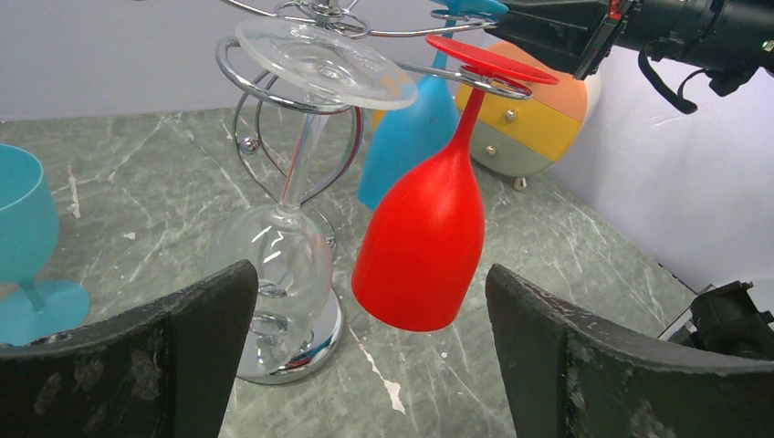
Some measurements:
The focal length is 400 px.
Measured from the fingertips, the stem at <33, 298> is 386 mm away.
